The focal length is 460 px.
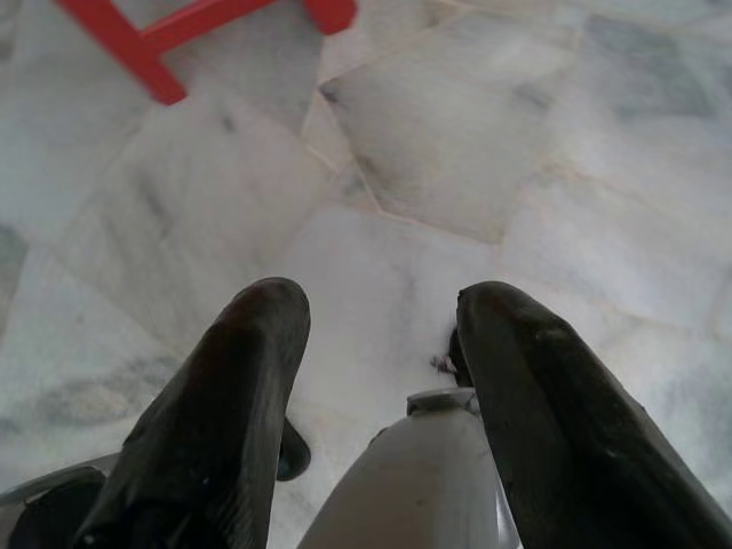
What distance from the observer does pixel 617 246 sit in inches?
24.66

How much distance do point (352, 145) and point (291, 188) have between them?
0.364 ft

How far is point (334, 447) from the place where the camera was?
0.661 metres

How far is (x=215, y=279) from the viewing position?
70.3 cm

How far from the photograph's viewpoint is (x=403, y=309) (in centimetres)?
65.8

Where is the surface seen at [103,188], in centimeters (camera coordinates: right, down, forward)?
(-42.5, -12.7, 75.1)

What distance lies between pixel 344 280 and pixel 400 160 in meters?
0.192

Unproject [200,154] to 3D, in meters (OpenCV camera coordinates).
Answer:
(-0.255, -0.173, 0.719)

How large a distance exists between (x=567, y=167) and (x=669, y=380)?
315mm

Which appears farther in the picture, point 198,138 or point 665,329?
point 198,138

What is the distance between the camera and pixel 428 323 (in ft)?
2.139

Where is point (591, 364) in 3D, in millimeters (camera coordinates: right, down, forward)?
(32, 14, 65)

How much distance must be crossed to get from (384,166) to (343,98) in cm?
12.0

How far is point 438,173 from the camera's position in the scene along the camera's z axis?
2.171ft

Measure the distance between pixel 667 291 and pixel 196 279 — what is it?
67.0 centimetres

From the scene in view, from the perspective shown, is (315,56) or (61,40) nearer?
(315,56)

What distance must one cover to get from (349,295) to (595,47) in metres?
0.488

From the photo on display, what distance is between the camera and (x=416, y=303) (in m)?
0.656

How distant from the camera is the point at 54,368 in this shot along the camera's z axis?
2.433ft

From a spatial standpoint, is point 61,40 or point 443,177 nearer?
point 443,177

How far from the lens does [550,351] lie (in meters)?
0.067
